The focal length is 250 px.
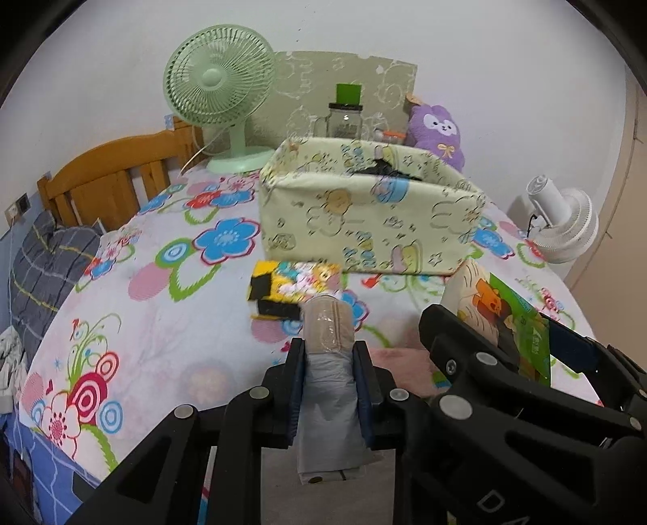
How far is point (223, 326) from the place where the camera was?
7.44 inches

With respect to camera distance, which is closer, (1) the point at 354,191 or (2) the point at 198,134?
(1) the point at 354,191

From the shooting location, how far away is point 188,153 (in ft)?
1.743

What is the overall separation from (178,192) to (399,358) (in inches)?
18.10

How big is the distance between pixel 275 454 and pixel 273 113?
2.223 feet

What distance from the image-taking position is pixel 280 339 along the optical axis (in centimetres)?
18.4

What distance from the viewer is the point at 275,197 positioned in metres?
0.175

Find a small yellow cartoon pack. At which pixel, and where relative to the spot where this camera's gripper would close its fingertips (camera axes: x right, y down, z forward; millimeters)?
[295,287], offset (-23, -31, 62)

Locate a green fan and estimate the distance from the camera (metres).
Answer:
[218, 89], 0.299 metres

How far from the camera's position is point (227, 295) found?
213 millimetres

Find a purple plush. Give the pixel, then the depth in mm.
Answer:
(437, 129), 452 mm

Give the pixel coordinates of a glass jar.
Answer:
(344, 121)

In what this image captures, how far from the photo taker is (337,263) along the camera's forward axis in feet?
0.742

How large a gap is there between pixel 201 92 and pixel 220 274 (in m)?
0.344

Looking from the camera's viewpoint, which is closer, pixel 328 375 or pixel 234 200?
pixel 328 375

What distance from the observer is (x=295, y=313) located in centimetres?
18.7

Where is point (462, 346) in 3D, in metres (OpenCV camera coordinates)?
(0.048, 0.023, 0.076)

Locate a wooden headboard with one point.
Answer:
[113,178]

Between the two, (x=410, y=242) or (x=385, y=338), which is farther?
(x=410, y=242)

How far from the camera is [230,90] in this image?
1.011 ft

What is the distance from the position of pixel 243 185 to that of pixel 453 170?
0.338 meters

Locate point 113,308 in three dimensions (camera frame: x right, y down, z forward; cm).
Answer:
(-22.2, 2.7, 18.9)
